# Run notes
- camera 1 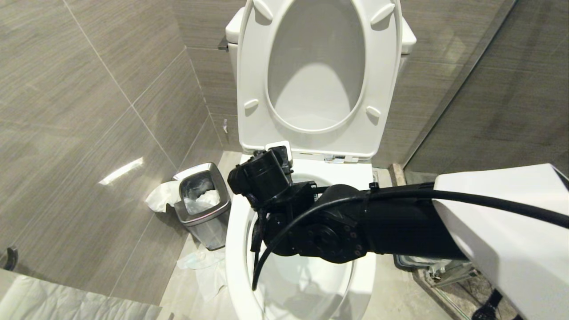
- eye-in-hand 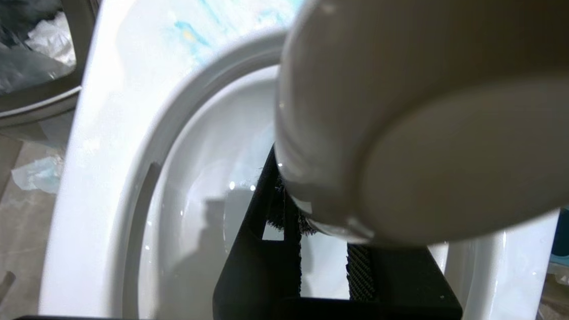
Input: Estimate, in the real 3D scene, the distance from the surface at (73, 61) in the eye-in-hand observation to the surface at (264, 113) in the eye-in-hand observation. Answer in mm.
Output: 282 millimetres
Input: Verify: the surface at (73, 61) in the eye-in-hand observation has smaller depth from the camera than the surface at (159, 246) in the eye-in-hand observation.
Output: nope
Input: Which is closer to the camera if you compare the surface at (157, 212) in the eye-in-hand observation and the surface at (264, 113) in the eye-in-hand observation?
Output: the surface at (157, 212) in the eye-in-hand observation
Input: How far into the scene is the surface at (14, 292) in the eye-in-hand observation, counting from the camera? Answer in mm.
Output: 597 millimetres
